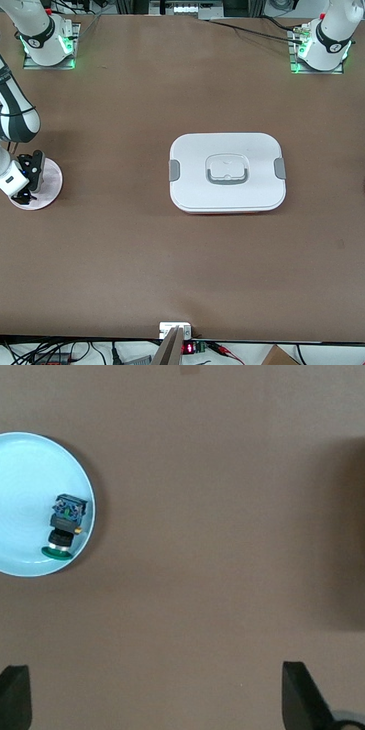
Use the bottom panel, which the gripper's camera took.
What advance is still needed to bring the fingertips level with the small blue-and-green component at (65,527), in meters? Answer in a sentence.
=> Counting only the direction the gripper points, the small blue-and-green component at (65,527) is ahead of the jaw tips by 0.364 meters.
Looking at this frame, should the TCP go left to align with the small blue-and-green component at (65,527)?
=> Yes
